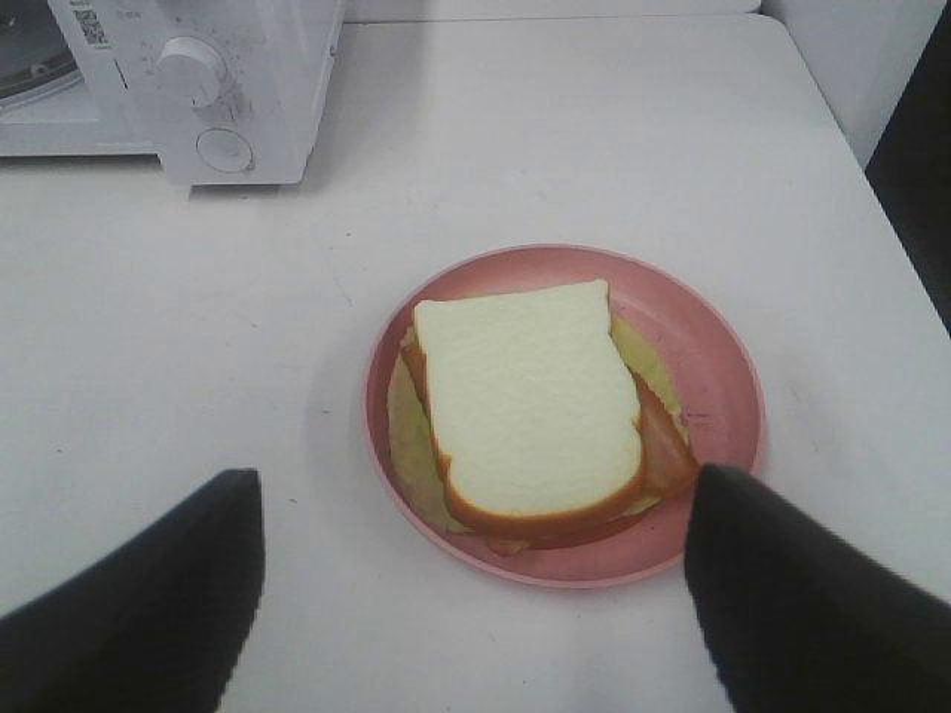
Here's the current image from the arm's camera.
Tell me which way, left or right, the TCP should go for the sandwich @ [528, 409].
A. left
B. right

B

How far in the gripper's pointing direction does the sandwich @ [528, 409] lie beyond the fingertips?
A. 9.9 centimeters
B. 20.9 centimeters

B

